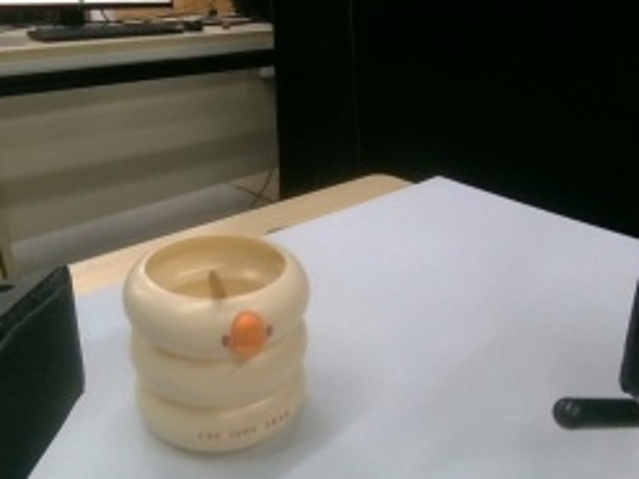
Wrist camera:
The distance from the camera to the point at (228, 6) is 2.15m.
In the comparison between the point at (140, 247) and the point at (133, 58), the closer to the camera is the point at (140, 247).
The range from the camera to the point at (45, 14) is 1.66m.
The point at (272, 187) sits 2.26m from the camera.
